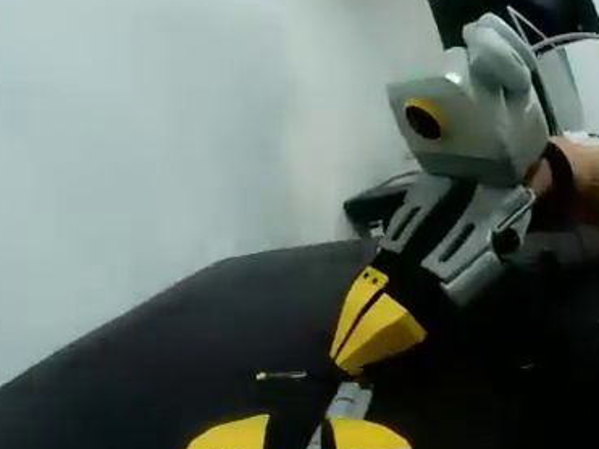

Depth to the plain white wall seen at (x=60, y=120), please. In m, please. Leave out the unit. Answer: 0.420
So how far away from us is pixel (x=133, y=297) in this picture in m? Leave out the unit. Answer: 0.503
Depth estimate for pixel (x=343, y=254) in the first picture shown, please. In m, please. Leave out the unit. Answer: 0.498
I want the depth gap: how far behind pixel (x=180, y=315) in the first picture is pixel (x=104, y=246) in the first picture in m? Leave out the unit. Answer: 0.074
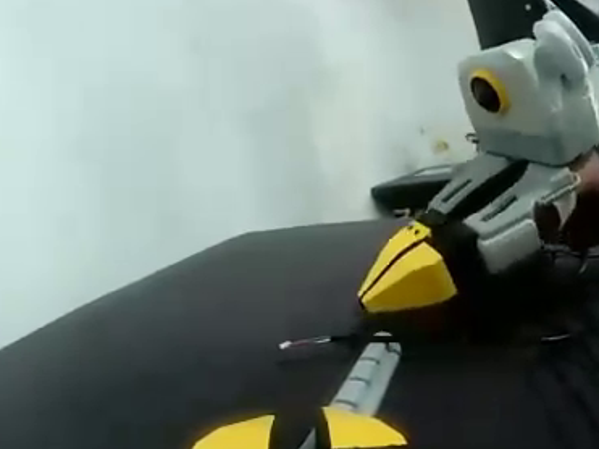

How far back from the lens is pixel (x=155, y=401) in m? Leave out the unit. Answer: 0.163
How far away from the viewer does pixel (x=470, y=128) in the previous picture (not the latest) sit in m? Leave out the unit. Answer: 0.143
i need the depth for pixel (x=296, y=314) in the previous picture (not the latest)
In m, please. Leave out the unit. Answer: 0.318
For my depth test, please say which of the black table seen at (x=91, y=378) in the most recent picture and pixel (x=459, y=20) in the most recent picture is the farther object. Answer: pixel (x=459, y=20) in the most recent picture
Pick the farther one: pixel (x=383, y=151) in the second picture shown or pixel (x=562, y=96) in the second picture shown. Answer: pixel (x=383, y=151) in the second picture shown
